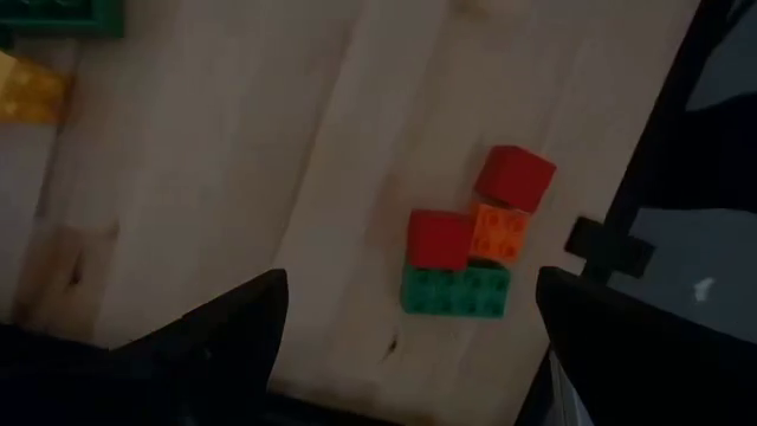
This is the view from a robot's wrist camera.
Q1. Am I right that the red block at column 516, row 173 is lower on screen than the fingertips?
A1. No.

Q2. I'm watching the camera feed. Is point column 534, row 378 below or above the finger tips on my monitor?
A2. Below.

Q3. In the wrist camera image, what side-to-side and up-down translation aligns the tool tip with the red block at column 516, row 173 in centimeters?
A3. Right: 6.5 centimeters, up: 0.5 centimeters.

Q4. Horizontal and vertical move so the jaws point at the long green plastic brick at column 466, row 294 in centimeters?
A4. Right: 4.1 centimeters, down: 6.8 centimeters.

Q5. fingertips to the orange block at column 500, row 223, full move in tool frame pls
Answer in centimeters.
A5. Right: 5.9 centimeters, down: 2.4 centimeters, forward: 11.2 centimeters.

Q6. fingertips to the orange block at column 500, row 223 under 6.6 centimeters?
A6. No.

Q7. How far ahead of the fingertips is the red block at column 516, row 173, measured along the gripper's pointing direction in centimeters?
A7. 11.4 centimeters.

